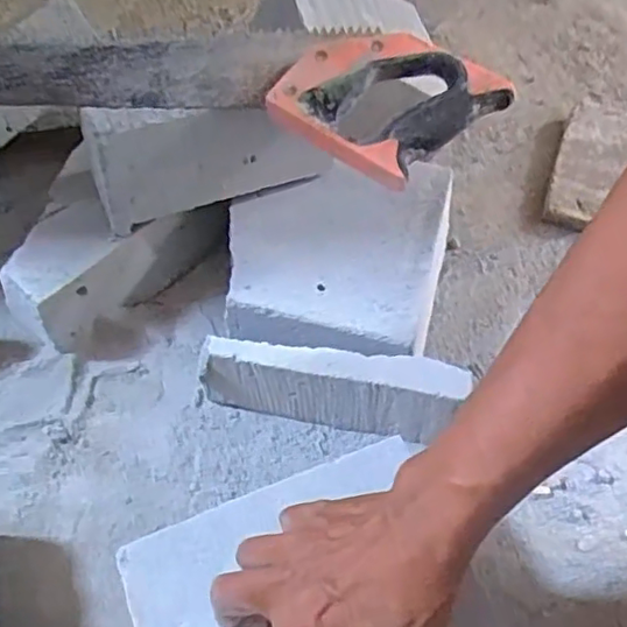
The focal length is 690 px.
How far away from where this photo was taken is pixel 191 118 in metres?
0.516

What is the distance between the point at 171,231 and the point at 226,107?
0.119 meters

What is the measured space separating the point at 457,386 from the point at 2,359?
37.9 centimetres

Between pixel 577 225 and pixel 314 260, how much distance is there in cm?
28.2

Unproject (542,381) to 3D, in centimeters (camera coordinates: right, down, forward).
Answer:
(10.0, 3.0, 30.8)

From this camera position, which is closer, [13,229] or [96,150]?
[96,150]

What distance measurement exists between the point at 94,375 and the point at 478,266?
14.44 inches

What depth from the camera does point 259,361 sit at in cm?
50.2

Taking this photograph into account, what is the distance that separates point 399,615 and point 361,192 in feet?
1.259

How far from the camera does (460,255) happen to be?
67.8 cm

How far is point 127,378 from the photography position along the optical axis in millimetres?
576

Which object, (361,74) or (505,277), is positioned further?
(505,277)

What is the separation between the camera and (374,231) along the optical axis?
591 mm

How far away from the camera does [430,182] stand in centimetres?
62.3

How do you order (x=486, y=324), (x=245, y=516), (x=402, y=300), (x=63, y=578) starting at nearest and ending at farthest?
(x=245, y=516), (x=63, y=578), (x=402, y=300), (x=486, y=324)

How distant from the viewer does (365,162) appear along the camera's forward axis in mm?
488

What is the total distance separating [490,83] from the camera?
0.506 m

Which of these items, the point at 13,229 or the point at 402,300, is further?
the point at 13,229

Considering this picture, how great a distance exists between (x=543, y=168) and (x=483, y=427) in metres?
0.510

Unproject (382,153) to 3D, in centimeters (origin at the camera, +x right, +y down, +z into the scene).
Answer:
(4.8, -11.1, 48.6)

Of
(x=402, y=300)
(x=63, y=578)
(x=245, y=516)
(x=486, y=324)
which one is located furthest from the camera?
(x=486, y=324)

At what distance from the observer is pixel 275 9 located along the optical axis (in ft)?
2.270

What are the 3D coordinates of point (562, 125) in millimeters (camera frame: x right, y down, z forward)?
(274, -208, 790)
